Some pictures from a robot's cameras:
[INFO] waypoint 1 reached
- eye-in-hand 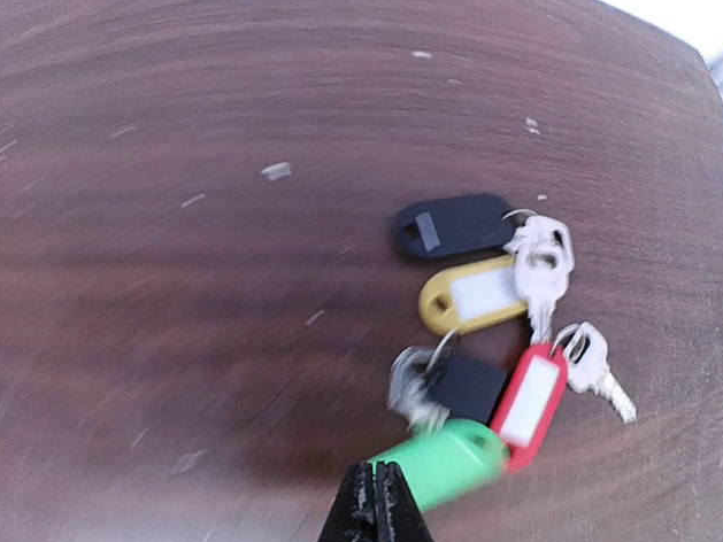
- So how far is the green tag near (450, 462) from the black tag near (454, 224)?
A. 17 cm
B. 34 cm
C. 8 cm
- C
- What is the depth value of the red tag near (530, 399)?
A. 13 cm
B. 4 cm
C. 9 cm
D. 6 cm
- A
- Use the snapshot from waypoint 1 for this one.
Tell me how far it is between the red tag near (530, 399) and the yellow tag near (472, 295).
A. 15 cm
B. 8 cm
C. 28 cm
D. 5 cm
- D
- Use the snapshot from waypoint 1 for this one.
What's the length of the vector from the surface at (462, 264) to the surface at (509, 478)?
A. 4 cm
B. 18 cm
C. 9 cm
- C
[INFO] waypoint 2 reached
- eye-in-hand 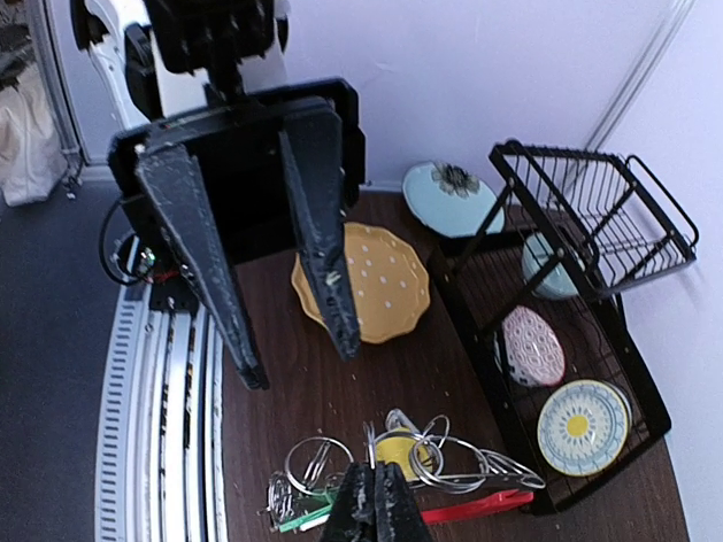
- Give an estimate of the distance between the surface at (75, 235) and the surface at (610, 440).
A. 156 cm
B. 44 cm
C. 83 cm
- C
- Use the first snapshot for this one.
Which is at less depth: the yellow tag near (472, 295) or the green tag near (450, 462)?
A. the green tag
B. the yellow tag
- A
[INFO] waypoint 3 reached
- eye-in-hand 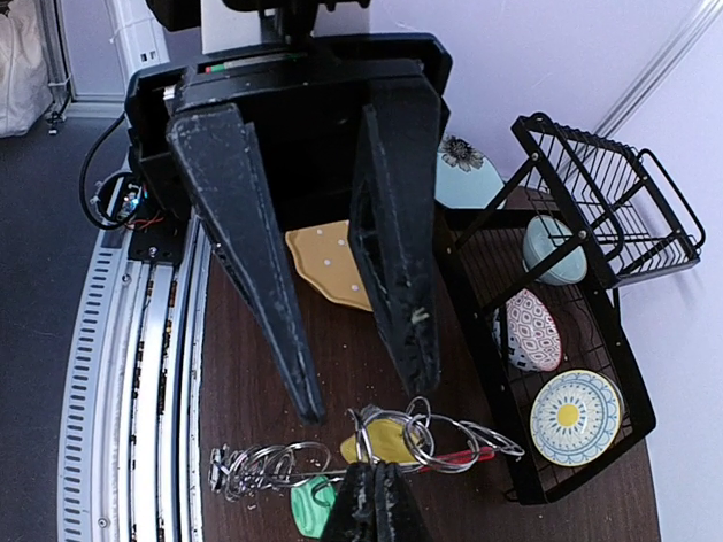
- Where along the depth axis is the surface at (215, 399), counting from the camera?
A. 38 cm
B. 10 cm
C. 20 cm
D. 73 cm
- A
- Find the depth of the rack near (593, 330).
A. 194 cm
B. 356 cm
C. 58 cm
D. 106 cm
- C
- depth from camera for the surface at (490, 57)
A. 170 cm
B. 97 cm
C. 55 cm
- C
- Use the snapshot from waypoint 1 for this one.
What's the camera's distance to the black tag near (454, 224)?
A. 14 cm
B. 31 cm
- A
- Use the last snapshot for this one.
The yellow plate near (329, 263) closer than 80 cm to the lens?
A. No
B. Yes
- B
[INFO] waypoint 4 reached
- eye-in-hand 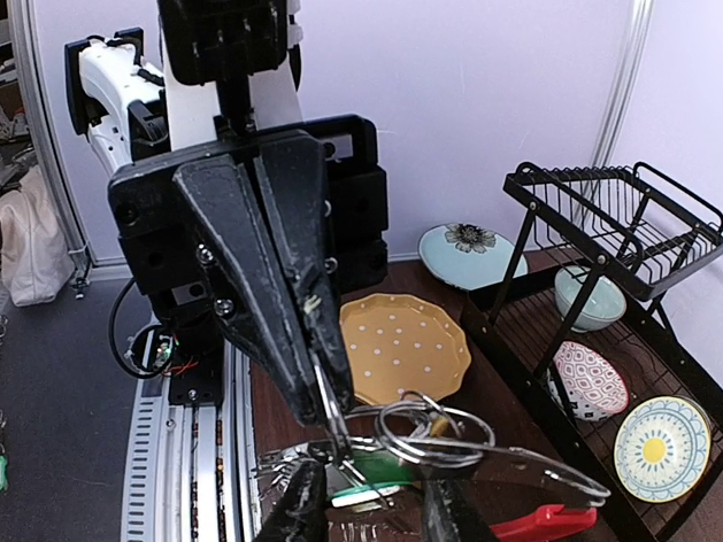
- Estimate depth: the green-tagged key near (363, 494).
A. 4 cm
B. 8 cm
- B
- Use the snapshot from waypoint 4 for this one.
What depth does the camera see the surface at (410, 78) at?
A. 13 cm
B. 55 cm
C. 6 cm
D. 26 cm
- B
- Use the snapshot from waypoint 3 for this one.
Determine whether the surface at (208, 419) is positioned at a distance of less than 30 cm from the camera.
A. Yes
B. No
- B
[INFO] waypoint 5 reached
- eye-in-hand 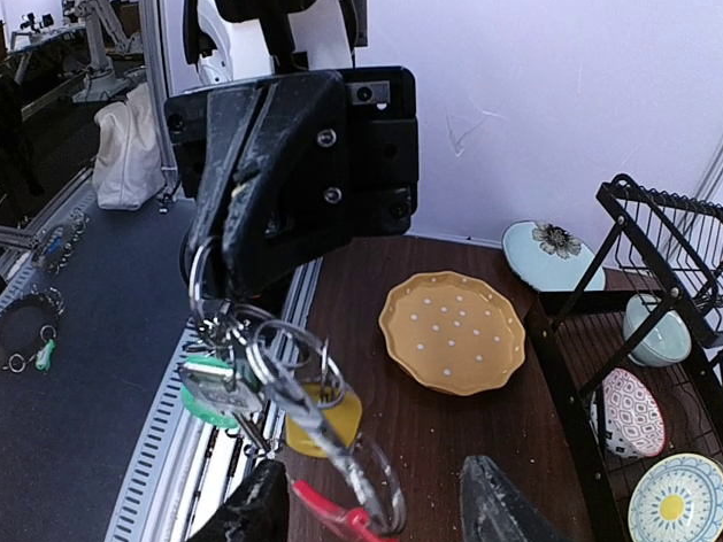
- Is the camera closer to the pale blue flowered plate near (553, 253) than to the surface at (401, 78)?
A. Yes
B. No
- B
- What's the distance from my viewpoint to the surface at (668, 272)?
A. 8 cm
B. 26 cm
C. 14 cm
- B
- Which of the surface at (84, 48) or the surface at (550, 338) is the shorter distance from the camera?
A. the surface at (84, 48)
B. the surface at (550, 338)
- B
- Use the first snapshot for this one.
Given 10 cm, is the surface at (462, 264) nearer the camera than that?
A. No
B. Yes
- A
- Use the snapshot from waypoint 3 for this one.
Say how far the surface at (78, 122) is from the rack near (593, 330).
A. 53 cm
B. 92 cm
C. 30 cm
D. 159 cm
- B
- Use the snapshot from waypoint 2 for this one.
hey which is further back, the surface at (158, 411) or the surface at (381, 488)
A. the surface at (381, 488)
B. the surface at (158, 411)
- B
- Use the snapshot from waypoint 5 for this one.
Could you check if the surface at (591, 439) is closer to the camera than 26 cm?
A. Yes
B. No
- B
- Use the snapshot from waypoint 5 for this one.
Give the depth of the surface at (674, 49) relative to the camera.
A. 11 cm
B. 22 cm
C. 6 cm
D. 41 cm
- D
